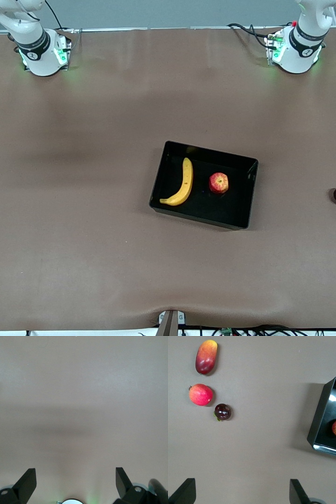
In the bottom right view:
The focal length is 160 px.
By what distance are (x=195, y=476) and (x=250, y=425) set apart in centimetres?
31.2

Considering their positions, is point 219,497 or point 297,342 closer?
point 297,342

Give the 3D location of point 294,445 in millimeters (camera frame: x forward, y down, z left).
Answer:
(609, 98, -164)

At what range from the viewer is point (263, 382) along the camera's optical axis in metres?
0.596

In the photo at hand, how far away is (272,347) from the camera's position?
1.916ft

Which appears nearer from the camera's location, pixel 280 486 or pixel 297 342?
pixel 297 342

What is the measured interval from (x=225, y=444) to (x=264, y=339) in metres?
0.418

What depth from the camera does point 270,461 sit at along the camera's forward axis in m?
0.620

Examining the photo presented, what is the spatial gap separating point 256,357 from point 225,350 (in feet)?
0.379

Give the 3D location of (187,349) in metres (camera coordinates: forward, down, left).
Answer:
(0.605, -0.262, 0.243)

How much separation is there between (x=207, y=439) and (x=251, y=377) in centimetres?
29.2

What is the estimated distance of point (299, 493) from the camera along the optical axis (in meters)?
0.120

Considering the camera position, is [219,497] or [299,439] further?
[219,497]

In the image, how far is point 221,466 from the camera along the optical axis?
63.5 centimetres

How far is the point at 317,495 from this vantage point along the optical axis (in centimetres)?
62.0

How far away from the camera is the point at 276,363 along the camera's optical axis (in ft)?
1.927

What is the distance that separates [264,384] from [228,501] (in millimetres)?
494

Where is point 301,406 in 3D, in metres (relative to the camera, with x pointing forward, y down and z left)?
(0.595, -0.049, -0.183)

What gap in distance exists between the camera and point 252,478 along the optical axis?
631mm

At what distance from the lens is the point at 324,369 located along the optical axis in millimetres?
579

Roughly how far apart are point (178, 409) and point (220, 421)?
17.5 cm
